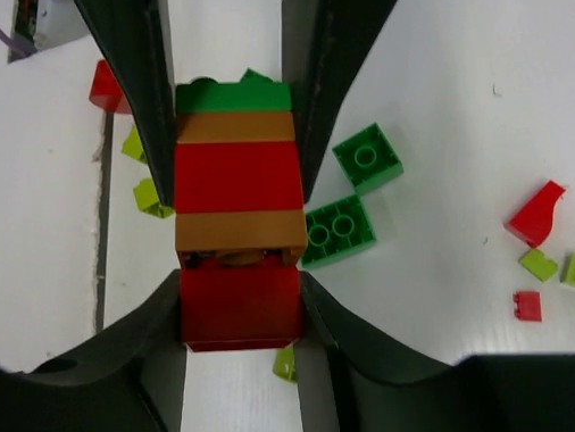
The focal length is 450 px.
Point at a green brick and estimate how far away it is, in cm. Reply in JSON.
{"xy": [368, 159], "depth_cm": 27.6}
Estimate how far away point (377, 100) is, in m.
0.297
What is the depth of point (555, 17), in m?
0.265
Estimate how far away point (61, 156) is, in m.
0.396
